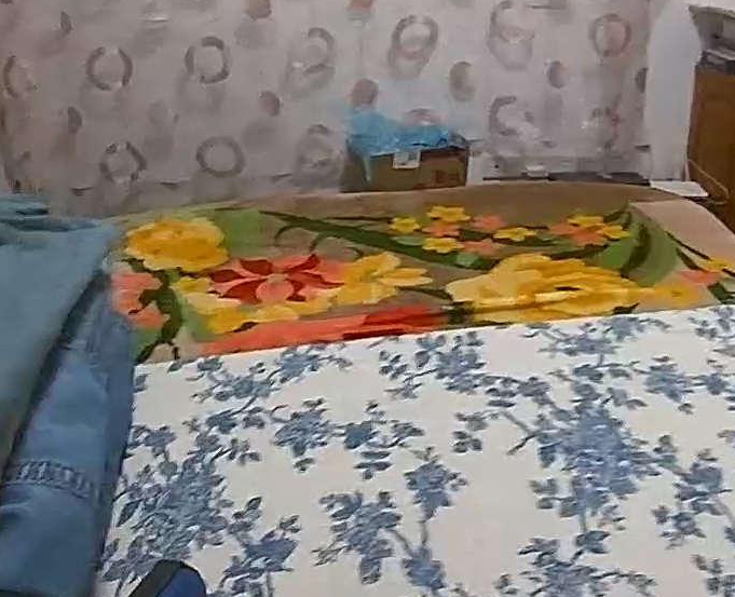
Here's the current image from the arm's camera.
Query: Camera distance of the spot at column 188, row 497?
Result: 31.8 centimetres
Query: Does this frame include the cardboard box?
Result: yes
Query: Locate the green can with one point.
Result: The camera can't see the green can from here.
